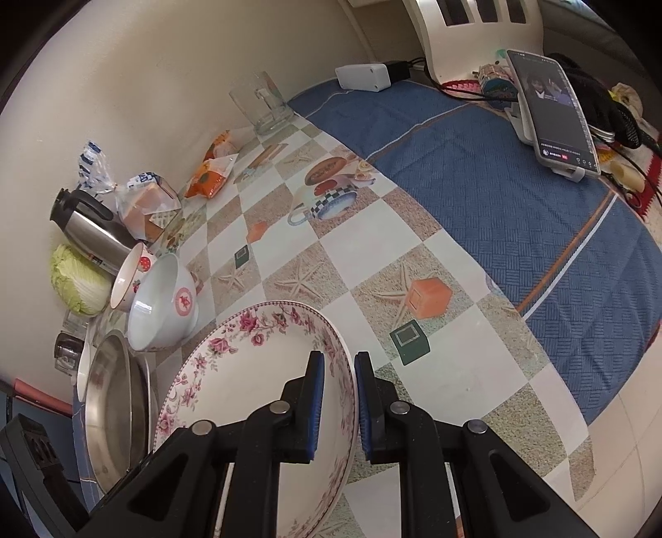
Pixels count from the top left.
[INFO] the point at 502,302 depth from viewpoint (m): 0.136
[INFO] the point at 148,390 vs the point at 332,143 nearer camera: point at 148,390
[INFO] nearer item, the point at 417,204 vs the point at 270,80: point at 417,204
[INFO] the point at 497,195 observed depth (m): 0.169
